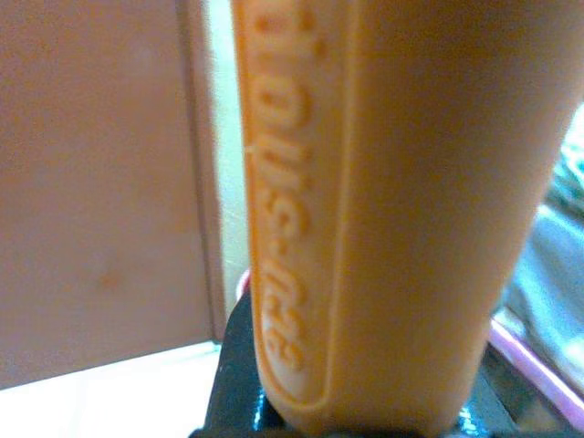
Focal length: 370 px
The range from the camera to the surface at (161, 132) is 27.6 inches.
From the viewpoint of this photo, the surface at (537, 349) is 23.8 inches away.
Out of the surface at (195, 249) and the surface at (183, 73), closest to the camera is the surface at (183, 73).
